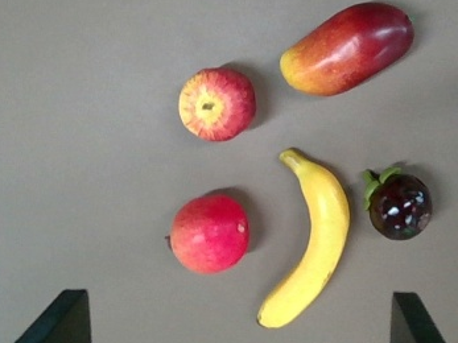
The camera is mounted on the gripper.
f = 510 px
the apple - width = 7.0 cm.
the banana depth from viewpoint = 49.7 cm.
